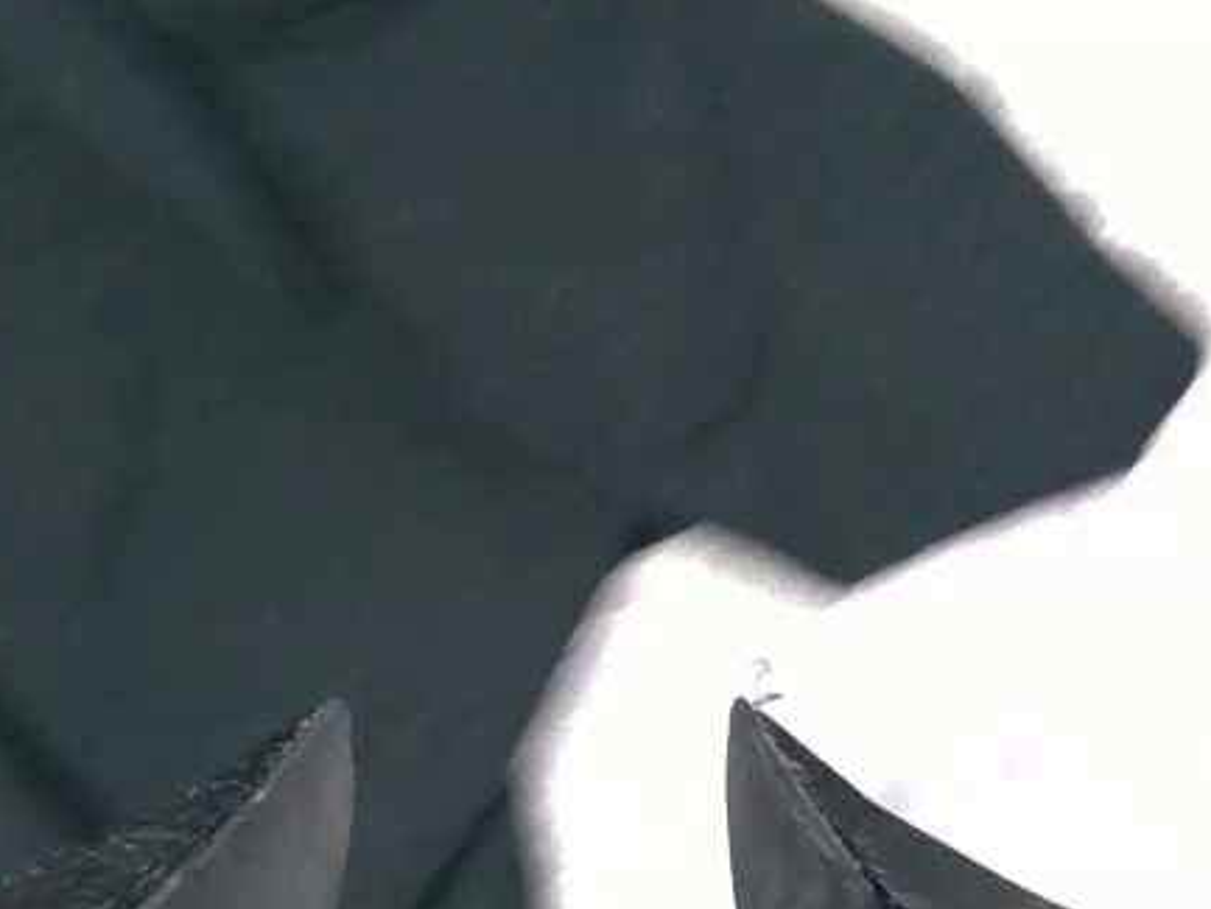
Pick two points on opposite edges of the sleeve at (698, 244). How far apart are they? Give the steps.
Physical size ≈ 18.4 cm
Opposite edges: (379, 28), (1059, 490)
Size in pixels = √((1059 − 379)² + (490 − 28)²) = 822 px
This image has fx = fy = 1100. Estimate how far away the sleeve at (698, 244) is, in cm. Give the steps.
Depth = focal length × physical size ÷ size in pixels = 1100 × 18.4 ÷ 822 = 24.6 cm
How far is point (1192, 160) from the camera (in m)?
0.241
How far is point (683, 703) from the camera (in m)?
0.261
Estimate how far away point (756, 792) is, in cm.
12.2
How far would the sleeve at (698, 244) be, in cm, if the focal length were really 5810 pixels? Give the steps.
Depth = focal length × physical size ÷ size in pixels = 5810 × 18.4 ÷ 822 = 130.1 cm
